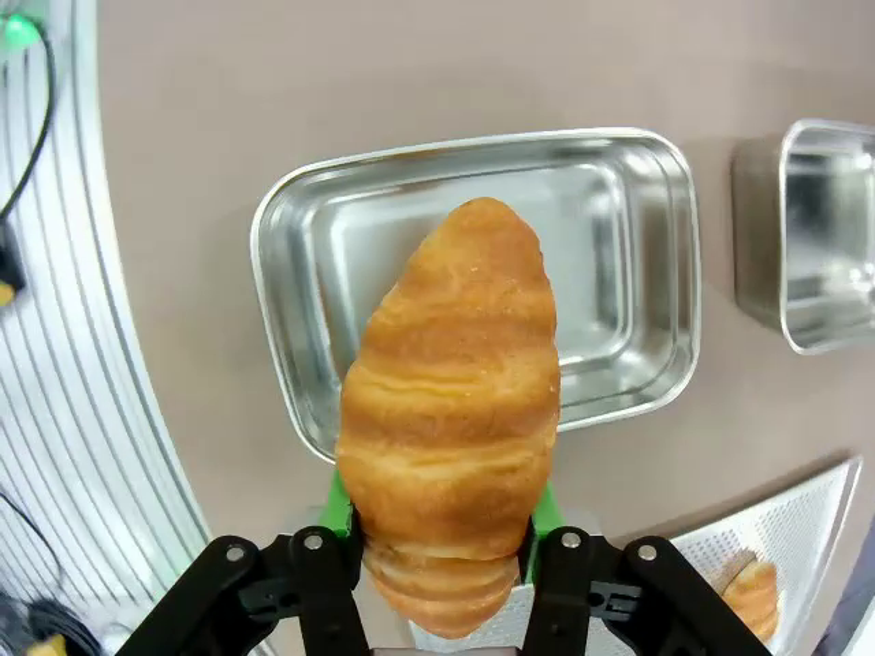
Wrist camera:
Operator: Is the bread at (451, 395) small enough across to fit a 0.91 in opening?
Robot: No.
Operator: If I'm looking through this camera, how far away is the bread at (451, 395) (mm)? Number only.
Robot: 105
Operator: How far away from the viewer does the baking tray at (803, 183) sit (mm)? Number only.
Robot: 247
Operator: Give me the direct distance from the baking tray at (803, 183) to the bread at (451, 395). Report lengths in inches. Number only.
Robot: 11.6
